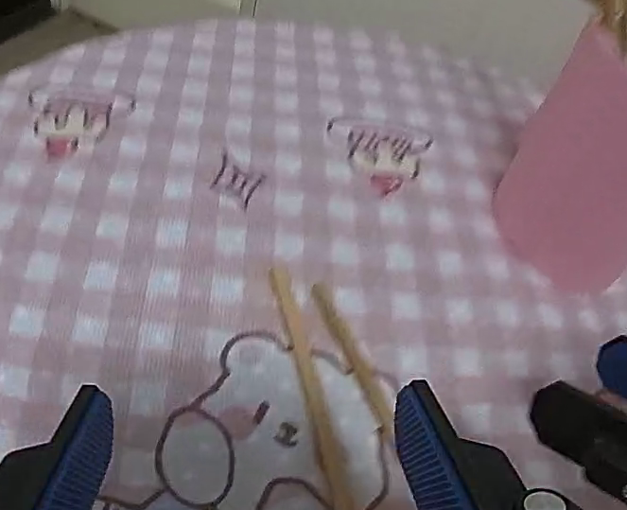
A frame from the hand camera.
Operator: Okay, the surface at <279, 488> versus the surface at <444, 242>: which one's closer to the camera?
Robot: the surface at <279, 488>
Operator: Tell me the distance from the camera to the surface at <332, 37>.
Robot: 34.9cm
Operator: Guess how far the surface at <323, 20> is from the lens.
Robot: 56.0cm
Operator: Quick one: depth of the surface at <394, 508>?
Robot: 18.2cm
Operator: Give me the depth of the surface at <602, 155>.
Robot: 21.2cm
